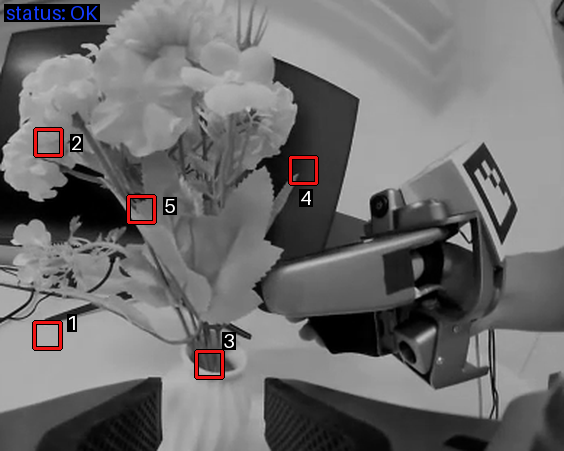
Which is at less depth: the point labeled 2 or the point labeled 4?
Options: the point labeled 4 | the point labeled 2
the point labeled 2
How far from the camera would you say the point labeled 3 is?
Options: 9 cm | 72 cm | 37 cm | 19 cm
9 cm
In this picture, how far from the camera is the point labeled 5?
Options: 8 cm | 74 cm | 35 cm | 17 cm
8 cm
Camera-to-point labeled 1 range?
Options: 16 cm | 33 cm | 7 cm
16 cm
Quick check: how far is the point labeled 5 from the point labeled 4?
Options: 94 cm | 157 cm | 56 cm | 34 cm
34 cm
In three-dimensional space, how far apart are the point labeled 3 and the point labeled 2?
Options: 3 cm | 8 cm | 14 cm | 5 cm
14 cm
